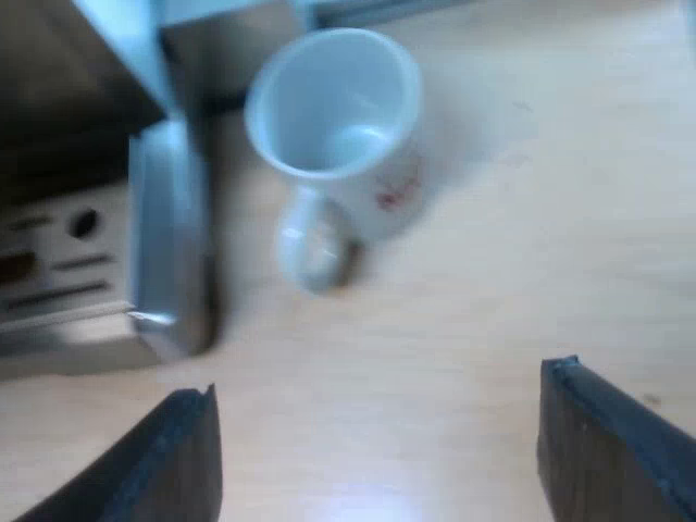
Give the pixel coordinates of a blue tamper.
not in the image
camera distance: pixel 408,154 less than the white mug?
yes
